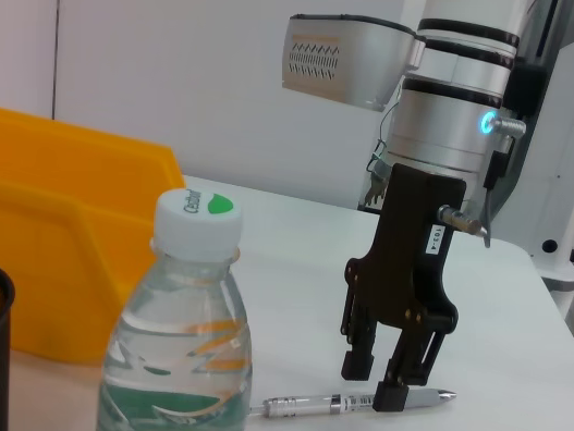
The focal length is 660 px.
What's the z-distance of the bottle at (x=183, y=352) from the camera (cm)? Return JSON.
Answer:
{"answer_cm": 23.7}
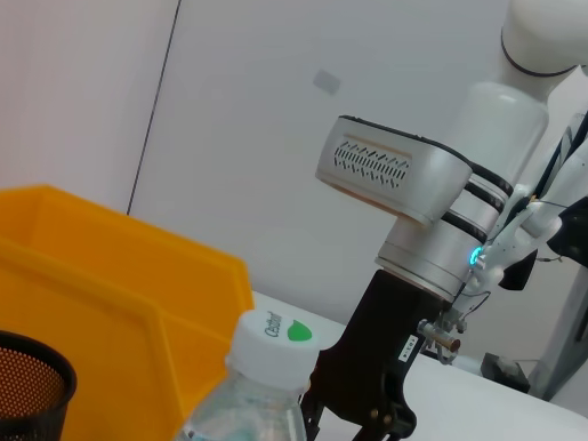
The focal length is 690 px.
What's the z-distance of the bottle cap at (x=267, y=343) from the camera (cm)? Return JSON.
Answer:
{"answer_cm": 23.8}
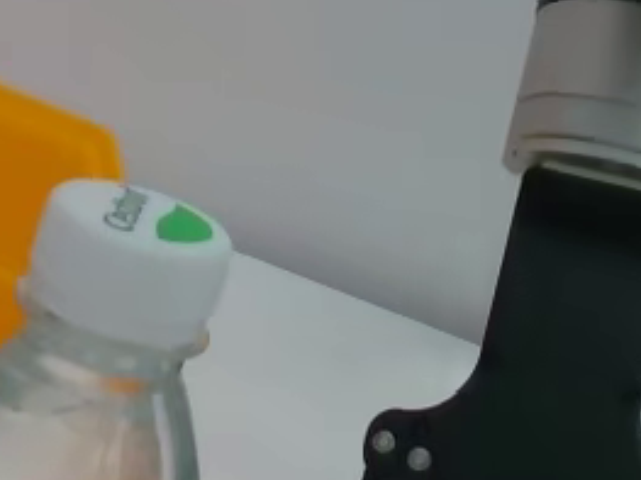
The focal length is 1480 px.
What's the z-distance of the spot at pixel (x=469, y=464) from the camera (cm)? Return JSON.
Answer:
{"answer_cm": 37.3}
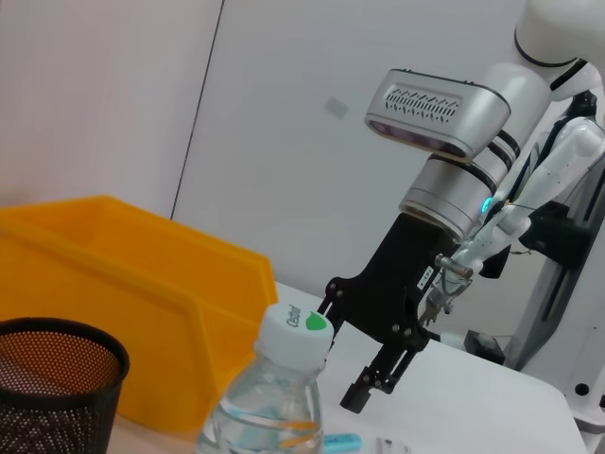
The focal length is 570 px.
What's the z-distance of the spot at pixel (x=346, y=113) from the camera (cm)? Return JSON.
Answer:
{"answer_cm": 80.8}
